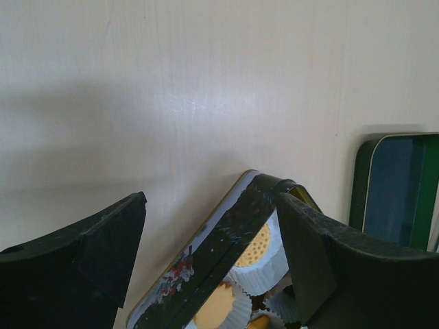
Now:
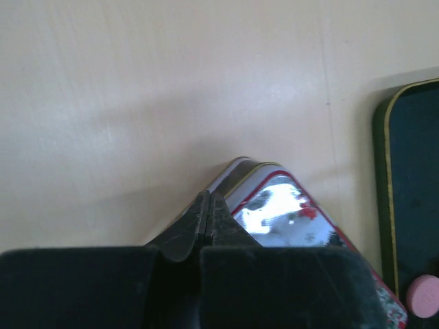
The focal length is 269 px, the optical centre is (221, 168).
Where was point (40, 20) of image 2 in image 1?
[161, 30]
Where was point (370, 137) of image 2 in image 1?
[355, 167]
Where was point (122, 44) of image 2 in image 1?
[217, 64]
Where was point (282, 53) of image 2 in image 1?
[316, 96]
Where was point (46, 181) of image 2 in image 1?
[134, 171]
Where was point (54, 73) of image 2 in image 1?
[162, 76]
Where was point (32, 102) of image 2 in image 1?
[139, 98]
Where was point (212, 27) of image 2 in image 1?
[278, 65]
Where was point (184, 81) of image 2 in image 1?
[253, 104]
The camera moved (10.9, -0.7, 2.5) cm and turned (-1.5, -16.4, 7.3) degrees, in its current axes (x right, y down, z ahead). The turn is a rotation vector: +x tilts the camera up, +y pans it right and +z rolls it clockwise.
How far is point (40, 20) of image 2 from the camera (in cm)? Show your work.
Same point in image 1: (161, 30)
Lens distortion: small
With the camera's turn undone = (161, 30) rotated by (1.5, 16.4, -7.3) degrees = (221, 29)
Parallax in x = 221 - 40 = 181 px
Pixels from centre = 221 - 221 = 0 px
Depth = (focal length * move right - pixels from centre * move ahead) / parallax = (269 * 10.9 - 0 * 2.5) / 181 = (2932.1 - 0) / 181 = 2932.1 / 181 = 16.2 cm
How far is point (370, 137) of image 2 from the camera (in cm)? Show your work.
Same point in image 1: (355, 167)
Lens distortion: small
With the camera's turn undone = (355, 167) rotated by (1.5, 16.4, -7.3) degrees = (469, 132)
Parallax in x = 469 - 370 = 99 px
Pixels from centre = 469 - 221 = 248 px
Depth = (focal length * move right - pixels from centre * move ahead) / parallax = (269 * 10.9 - 248 * 2.5) / 99 = (2932.1 - 620) / 99 = 2312.1 / 99 = 23.4 cm
